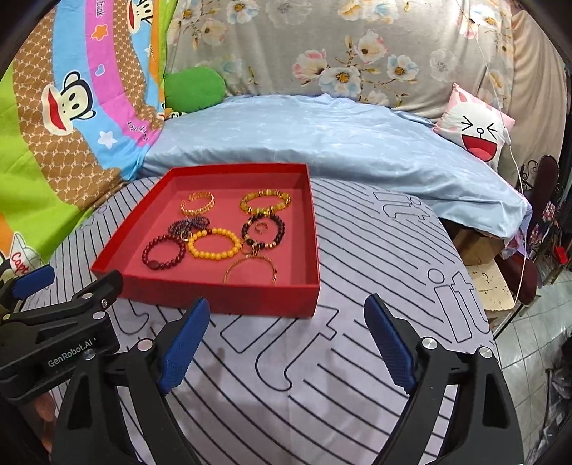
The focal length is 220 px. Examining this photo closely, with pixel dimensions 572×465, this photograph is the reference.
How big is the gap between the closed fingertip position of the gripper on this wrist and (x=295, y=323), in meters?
0.08

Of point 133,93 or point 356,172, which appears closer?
point 356,172

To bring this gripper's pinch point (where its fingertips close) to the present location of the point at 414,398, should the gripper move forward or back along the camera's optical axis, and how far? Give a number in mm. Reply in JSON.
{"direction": "back", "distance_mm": 88}

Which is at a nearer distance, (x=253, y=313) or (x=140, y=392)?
(x=140, y=392)

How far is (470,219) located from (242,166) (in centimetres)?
52.9

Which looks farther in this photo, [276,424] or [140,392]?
[276,424]

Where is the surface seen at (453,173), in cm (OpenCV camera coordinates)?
(40.8, -16.5, 41.4)

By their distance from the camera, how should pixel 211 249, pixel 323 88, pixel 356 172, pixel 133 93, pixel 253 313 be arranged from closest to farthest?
pixel 253 313 → pixel 211 249 → pixel 356 172 → pixel 133 93 → pixel 323 88

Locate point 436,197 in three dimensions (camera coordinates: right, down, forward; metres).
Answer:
(0.352, -0.102, 0.431)

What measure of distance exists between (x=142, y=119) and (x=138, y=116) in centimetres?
2.3

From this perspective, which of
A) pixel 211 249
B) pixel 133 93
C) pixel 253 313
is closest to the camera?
pixel 253 313

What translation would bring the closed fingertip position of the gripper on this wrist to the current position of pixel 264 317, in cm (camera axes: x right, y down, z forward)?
(-2.3, 3.6, 7.0)

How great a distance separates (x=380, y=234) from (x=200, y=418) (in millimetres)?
298

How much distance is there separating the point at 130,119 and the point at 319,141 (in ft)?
1.92

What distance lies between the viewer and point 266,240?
10.85 inches

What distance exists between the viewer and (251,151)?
44.2 centimetres

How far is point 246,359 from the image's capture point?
16.9 cm

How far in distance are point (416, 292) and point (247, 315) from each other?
18.4cm

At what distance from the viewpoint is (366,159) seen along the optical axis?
430 millimetres

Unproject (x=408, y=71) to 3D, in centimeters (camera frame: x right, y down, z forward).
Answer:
(61.5, -86.2, 75.1)

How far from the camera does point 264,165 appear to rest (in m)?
0.34

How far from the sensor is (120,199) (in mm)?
365

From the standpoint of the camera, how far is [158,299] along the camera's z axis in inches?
7.48

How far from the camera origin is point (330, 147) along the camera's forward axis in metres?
0.45

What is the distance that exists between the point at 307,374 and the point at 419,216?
308 millimetres

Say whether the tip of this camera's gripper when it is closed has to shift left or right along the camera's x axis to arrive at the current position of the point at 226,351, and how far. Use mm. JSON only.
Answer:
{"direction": "left", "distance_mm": 54}

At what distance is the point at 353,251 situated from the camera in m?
0.26
